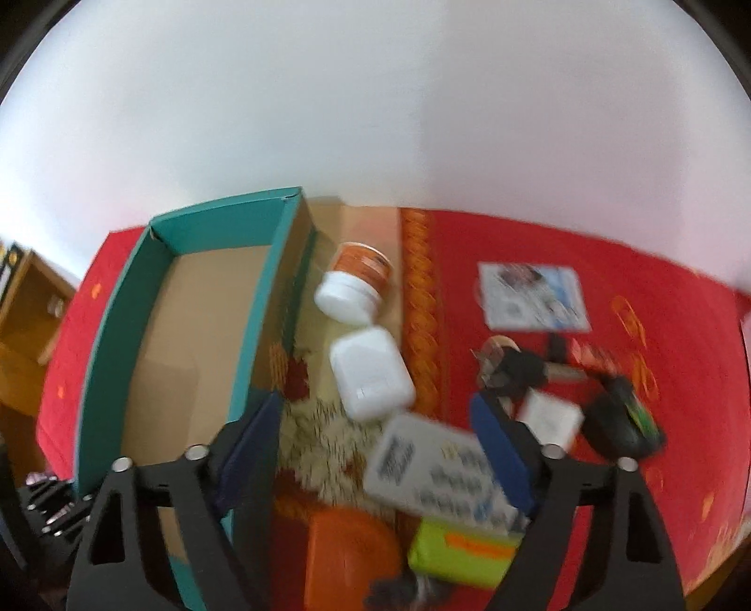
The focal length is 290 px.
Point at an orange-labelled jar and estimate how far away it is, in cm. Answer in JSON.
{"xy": [351, 287], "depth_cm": 18.1}
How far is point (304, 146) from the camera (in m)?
0.208
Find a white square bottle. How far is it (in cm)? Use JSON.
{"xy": [370, 372], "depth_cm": 17.1}
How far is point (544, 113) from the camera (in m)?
0.140
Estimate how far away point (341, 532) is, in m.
0.115
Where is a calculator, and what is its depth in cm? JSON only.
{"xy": [431, 465], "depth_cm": 14.5}
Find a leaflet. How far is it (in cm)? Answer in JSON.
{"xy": [534, 295], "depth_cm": 19.6}
